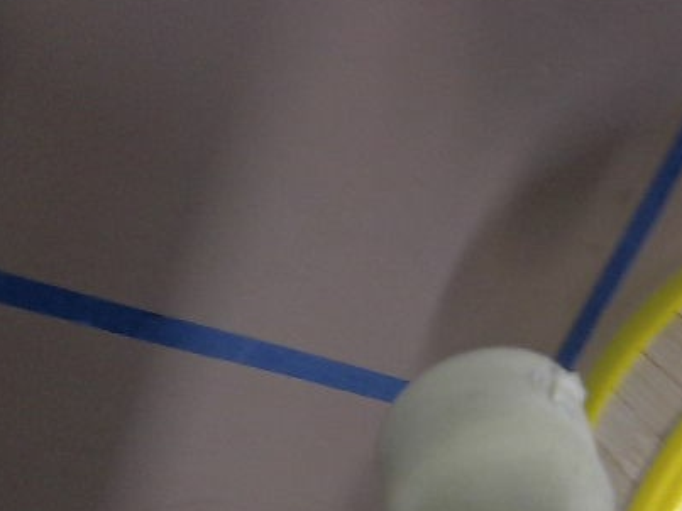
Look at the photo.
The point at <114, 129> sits 0.226 metres from the camera.
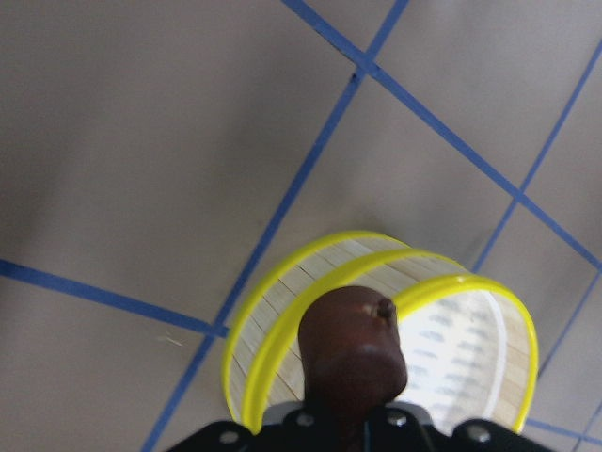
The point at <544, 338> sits 0.575 metres from the camera.
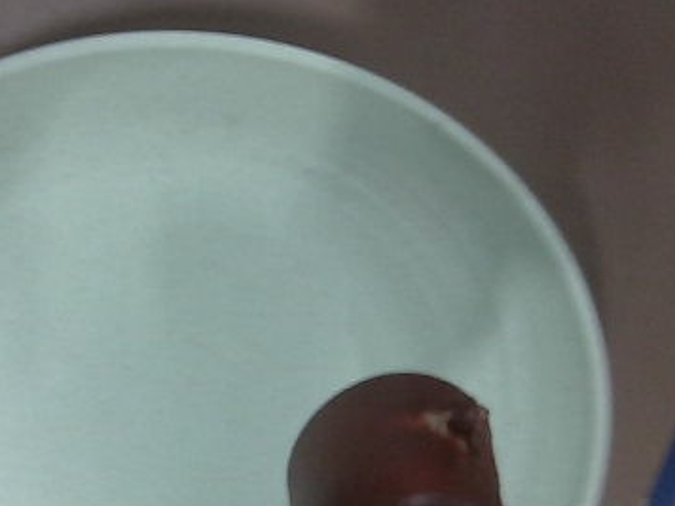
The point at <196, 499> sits 0.224 metres from the camera.
